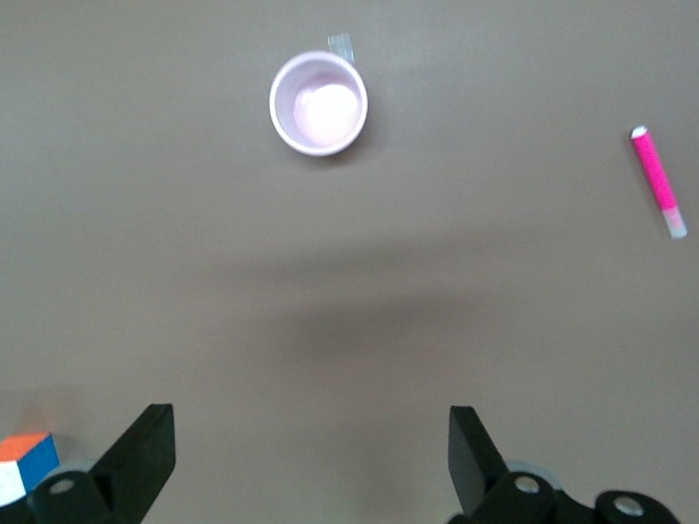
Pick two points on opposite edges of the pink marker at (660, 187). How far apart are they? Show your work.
Physical size ≈ 13.6 cm
Opposite edges: (636, 127), (681, 237)
Size in the image = √((681 − 636)² + (237 − 127)²) = 119 px
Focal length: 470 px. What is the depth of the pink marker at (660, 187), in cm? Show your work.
Depth = focal length × physical size / size in the image = 470 × 13.6 / 119 = 53.7 cm
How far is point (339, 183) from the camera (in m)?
0.534
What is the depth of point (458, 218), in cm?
53.4
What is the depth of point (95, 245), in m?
0.566
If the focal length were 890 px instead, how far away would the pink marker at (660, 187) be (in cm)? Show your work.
Depth = focal length × physical size / size in the image = 890 × 13.6 / 119 = 101.7 cm
